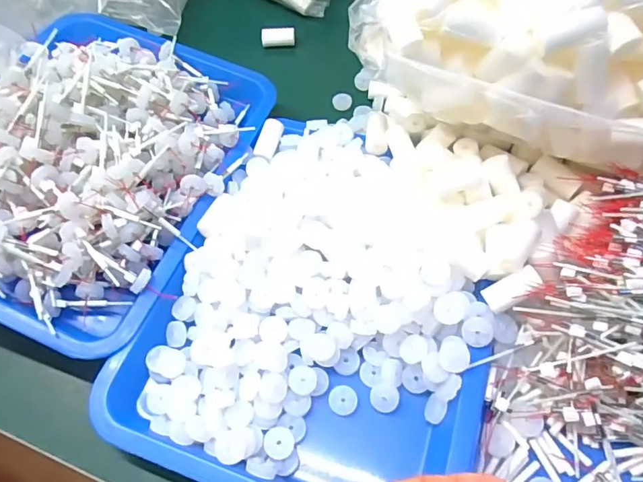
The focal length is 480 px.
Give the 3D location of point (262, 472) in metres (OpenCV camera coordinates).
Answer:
(-0.039, 0.153, 0.316)

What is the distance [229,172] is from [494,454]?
307mm

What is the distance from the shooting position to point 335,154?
44.9 centimetres

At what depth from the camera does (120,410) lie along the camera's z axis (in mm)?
340

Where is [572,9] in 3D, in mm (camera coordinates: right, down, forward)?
(165, -152, 323)

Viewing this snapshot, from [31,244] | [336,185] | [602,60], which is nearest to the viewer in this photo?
[602,60]

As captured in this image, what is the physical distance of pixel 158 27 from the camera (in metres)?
0.60

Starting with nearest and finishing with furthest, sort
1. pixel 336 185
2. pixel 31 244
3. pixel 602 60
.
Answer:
1. pixel 602 60
2. pixel 31 244
3. pixel 336 185

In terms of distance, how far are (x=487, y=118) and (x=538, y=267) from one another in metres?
0.12

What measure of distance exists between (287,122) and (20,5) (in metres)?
0.34

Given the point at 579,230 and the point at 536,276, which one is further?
the point at 579,230

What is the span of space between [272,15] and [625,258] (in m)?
0.51

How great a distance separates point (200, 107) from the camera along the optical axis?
0.48 metres

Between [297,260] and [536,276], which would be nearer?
[536,276]

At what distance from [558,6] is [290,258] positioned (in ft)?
0.85

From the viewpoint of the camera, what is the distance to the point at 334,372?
36.8 cm

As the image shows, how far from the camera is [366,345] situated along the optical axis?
0.37 m

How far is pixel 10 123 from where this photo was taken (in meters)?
0.37

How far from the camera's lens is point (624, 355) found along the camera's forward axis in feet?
1.02

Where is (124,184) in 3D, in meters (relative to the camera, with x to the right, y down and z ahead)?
(-0.155, -0.044, 0.372)

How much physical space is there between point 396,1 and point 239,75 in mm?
209

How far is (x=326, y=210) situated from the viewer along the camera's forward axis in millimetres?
411

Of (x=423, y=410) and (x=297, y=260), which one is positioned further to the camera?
(x=297, y=260)
